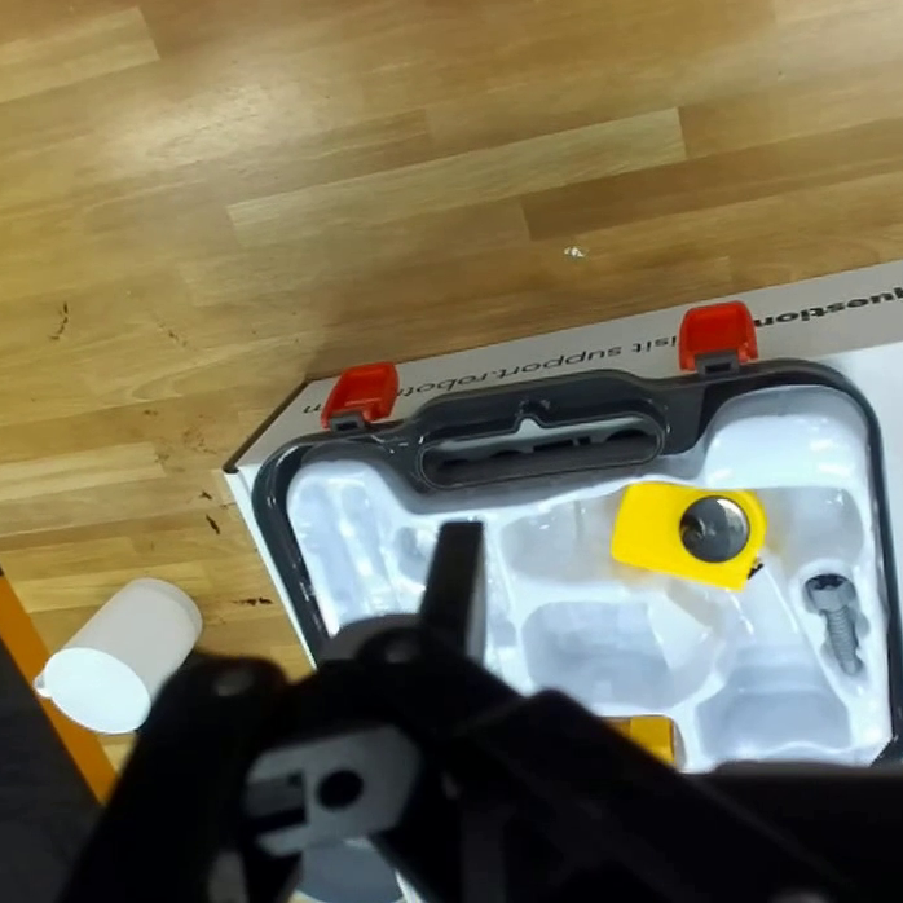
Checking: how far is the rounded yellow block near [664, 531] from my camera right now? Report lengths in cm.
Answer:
Approximately 41.3 cm
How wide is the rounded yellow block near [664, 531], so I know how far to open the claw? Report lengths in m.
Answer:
Approximately 0.041 m
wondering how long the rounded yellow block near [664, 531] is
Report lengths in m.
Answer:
Approximately 0.065 m
